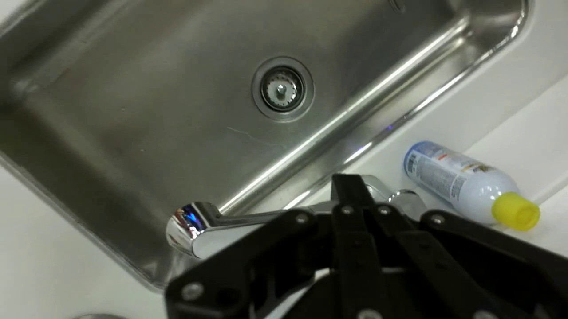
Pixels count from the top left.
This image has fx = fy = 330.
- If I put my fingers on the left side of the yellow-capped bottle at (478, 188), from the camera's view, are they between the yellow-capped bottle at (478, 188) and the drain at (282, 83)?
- Yes
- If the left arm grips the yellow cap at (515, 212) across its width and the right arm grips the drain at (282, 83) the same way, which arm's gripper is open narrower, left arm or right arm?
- Left arm
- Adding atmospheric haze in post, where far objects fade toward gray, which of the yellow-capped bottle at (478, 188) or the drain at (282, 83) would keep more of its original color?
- The yellow-capped bottle
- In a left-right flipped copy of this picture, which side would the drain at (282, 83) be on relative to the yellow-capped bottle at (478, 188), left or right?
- Right
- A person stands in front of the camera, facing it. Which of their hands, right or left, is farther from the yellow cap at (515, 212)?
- Right
